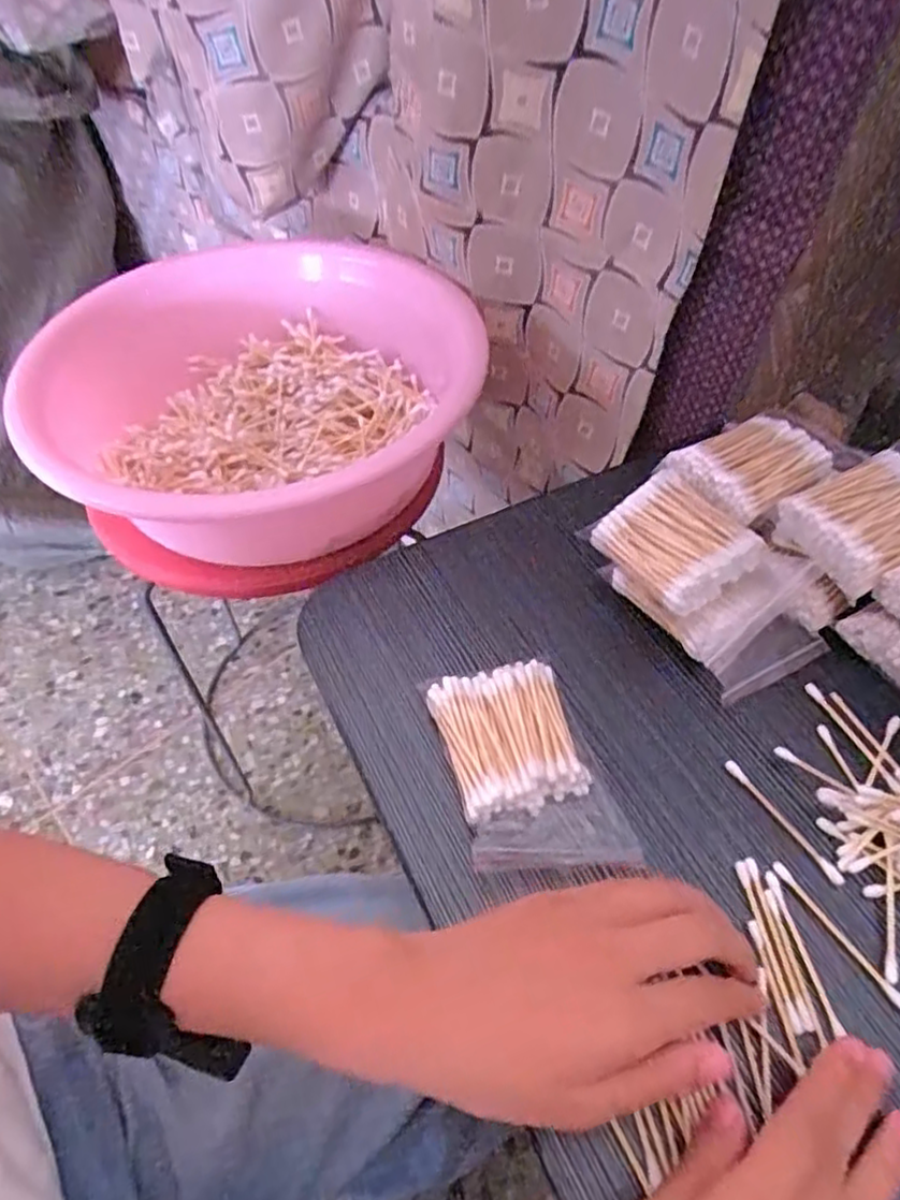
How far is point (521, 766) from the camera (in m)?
0.342
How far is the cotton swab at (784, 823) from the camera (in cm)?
34.1
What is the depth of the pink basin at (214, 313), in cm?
56.9
